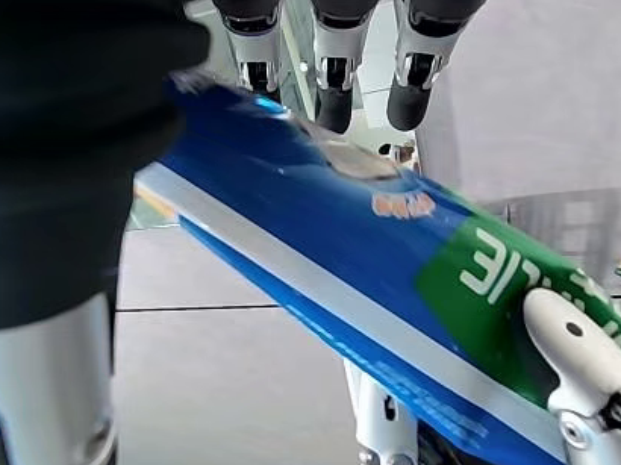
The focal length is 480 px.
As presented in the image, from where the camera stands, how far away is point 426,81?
13.8 cm

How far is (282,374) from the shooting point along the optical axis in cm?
95.3

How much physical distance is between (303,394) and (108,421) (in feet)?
3.091

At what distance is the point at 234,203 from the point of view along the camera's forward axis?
0.401ft

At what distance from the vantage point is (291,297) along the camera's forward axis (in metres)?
0.124

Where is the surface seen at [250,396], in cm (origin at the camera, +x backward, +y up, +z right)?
(-102.6, -35.0, -12.9)

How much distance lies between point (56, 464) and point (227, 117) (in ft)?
0.277

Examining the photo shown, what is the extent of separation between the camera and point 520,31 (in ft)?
1.680

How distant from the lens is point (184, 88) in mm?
122

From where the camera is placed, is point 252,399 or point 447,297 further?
point 252,399

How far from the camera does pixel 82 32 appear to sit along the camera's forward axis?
0.186 ft

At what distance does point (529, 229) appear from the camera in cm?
66.0

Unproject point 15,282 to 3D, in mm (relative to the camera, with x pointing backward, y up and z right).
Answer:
(-64, -7, -39)

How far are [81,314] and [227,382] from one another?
3.258 feet

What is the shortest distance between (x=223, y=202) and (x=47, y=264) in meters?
0.059

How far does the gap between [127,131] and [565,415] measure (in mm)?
97

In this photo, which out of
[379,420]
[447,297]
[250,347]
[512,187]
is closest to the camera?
[447,297]

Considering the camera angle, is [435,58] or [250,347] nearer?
[435,58]

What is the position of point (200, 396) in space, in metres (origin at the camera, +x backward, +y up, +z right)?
(-1.069, -0.365, -0.245)

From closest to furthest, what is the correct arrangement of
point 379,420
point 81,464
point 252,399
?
point 81,464, point 379,420, point 252,399

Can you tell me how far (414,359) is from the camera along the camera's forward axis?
0.402 ft

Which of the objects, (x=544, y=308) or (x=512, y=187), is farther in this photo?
(x=512, y=187)

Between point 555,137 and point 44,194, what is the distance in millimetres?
616
